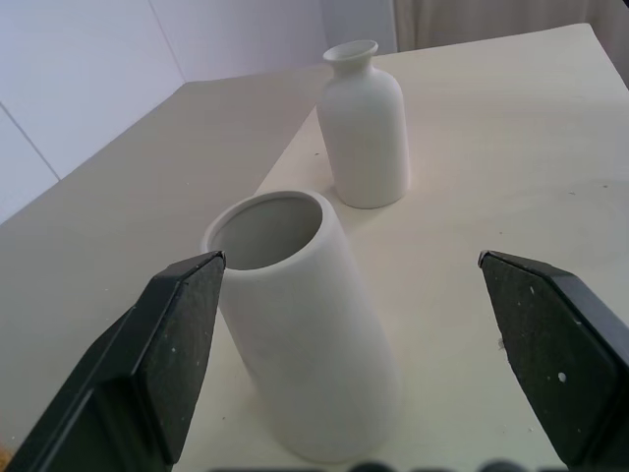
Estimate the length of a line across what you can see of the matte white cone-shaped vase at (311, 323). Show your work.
True size ≈ 6.6 cm
Edges: (239, 353), (366, 302)
Size in the image = √((366 − 239)² + (353 − 302)²) = 137 px
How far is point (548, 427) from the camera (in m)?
0.074
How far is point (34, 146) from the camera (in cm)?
61.1
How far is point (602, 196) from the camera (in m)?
0.314
